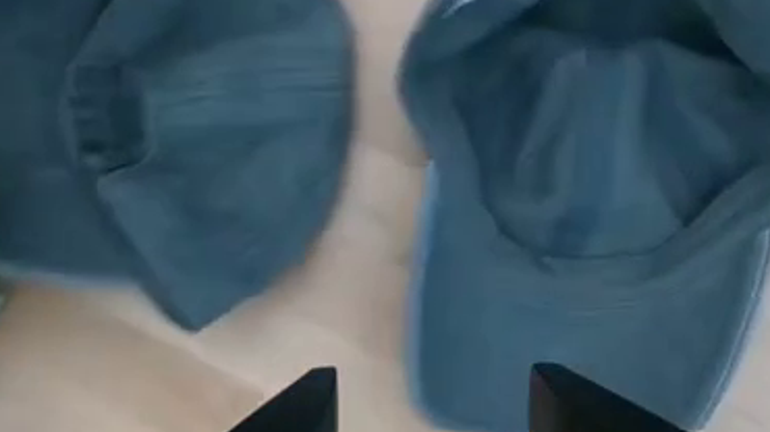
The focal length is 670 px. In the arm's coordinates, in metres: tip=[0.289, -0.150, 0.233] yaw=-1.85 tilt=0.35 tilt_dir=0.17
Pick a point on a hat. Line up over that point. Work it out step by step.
Hat: at (627, 84)
Where the gripper would land: (455, 296)
Gap right in the image ≈ 0.077 m
Gap up in the image ≈ 0.097 m
Image right, in the arm's axes = (cos(yaw), sin(yaw)) = (cos(-1.85), sin(-1.85)) = (-0.276, -0.961)
Image up, in the arm's axes = (-sin(yaw), cos(yaw)) = (0.961, -0.276)
Move = gap right × image right + gap up × image up = 0.077 × (-0.276, -0.961) + 0.097 × (0.961, -0.276) = (0.072, -0.101) m
New position = tip + move = (0.289, -0.150) + (0.072, -0.101) = (0.361, -0.251) m
Length of the move = √(0.072² + (-0.101)²) = 0.124 m
Lined up before moving (within 0.02 m)? 0.124 ≥ 0.02, so no
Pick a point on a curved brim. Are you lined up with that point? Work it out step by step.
Curved brim: at (650, 343)
Where the gripper would land: (455, 296)
Gap right in the image ≈ 0.091 m
Gap up in the image ≈ -0.022 m
Image right, in the arm's axes = (cos(yaw), sin(yaw)) = (cos(-1.85), sin(-1.85)) = (-0.276, -0.961)
Image up, in the arm's axes = (-sin(yaw), cos(yaw)) = (0.961, -0.276)
Move = gap right × image right + gap up × image up = 0.091 × (-0.276, -0.961) + (-0.022) × (0.961, -0.276) = (-0.046, -0.081) m
New position = tip + move = (0.289, -0.150) + (-0.046, -0.081) = (0.243, -0.231) m
Length of the move = √((-0.046)² + (-0.081)²) = 0.093 m
Lined up (within 0.02 m)? 0.093 ≥ 0.02, so no
